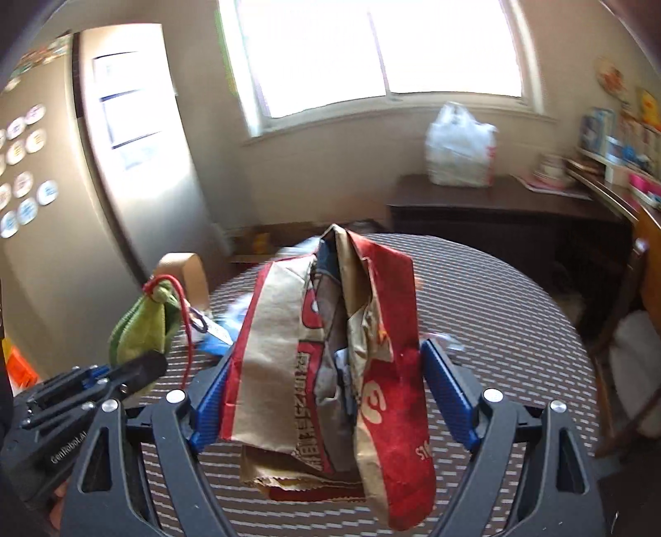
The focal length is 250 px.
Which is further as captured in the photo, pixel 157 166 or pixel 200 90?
pixel 200 90

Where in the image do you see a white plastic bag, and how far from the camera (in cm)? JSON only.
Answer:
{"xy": [461, 149], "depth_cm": 72.4}

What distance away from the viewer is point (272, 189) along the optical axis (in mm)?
1325

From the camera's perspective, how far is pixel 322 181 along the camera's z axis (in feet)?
3.971

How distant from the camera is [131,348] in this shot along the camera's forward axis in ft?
0.358

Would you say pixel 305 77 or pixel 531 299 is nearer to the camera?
pixel 531 299

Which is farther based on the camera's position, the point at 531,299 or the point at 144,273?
the point at 144,273

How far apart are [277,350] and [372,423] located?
0.043 meters

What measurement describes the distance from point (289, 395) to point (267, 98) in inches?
59.30

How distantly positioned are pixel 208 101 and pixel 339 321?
5.176 feet

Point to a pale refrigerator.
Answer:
(62,186)

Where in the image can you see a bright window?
(380,54)

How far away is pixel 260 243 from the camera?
135.0cm

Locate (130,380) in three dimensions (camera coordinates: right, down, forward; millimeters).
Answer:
(-107, 54, 95)

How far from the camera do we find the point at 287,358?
0.088 metres

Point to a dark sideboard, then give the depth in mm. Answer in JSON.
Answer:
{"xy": [495, 206], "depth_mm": 627}

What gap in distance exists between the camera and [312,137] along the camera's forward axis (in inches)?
42.50

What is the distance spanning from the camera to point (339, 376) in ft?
0.286

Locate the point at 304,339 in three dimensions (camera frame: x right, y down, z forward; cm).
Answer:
(-1.1, 2.3, 9.2)

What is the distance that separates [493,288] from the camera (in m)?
0.285

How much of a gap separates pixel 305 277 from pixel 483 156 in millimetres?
906
